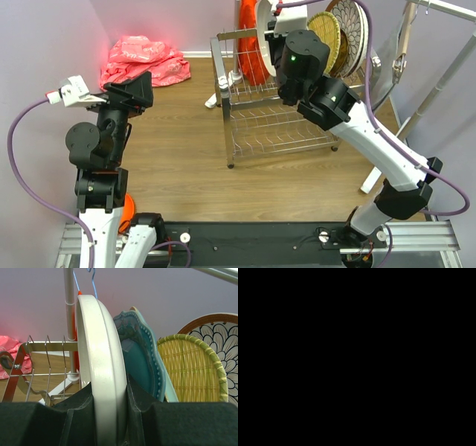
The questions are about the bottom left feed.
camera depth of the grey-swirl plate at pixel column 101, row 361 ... 9 centimetres.
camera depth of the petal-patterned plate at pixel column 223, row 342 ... 23 centimetres.
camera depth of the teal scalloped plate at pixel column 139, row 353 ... 16 centimetres.
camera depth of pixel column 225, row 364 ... 23 centimetres.
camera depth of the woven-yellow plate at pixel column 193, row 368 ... 22 centimetres.
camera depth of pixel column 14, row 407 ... 3 centimetres.
